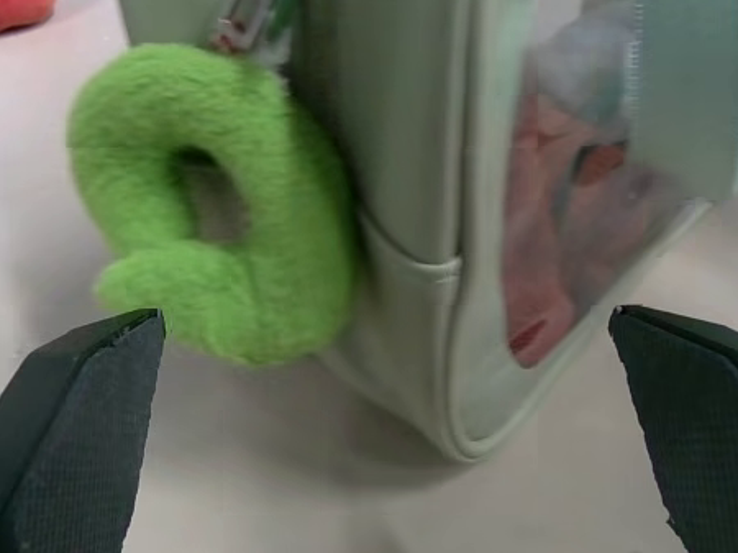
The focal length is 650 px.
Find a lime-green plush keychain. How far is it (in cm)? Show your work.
Position in the image: (256, 299)
Opposite edges: (184, 46), (246, 363)
Size in the image = sqrt((246 - 184)^2 + (363 - 46)^2) = 323 px
Real size ≈ 5.9 cm
Distance = focal length * real size / size in the image = 650 * 5.9 / 323 = 11.9 cm
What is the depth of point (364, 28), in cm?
10.1
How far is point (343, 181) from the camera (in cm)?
11.8
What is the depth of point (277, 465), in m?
0.17
